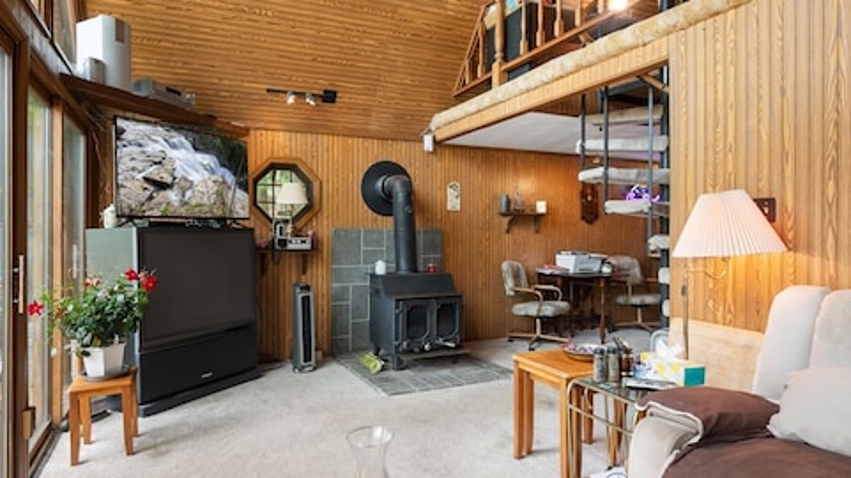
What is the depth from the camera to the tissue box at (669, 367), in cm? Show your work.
Edge pixels: (641, 364), (706, 377)
Real span across the line of sight ≈ 28.0 cm
Span in the image = sqrt((706 - 641)^2 + (377 - 364)^2) = 66 px
Focal length ≈ 500 px
Distance = focal length * real span / span in the image = 500 * 28.0 / 66 = 212.1 cm
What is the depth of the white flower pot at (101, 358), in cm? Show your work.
Edge pixels: (82, 360), (124, 360)
Real span across the line of sight ≈ 22.6 cm
Span in the image = 124 - 82 = 42 px
Distance = focal length * real span / span in the image = 500 * 22.6 / 42 = 269.0 cm
